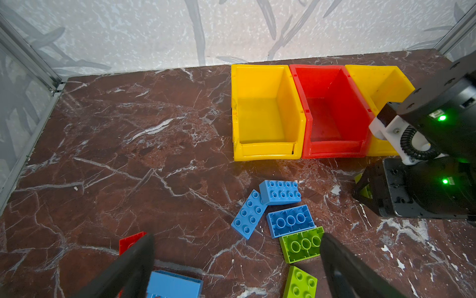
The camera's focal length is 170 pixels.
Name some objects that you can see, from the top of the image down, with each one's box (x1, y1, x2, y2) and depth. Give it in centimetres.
1. yellow plastic bin: [231, 65, 306, 161]; 37.3 cm
2. yellow plastic bin: [345, 65, 415, 156]; 38.3 cm
3. red plastic bin: [290, 65, 375, 158]; 35.2 cm
4. blue toy brick: [259, 180, 301, 205]; 24.8 cm
5. blue toy brick: [231, 189, 267, 239]; 25.4 cm
6. blue toy brick: [267, 205, 316, 238]; 25.1 cm
7. blue toy brick: [147, 270, 203, 298]; 20.0 cm

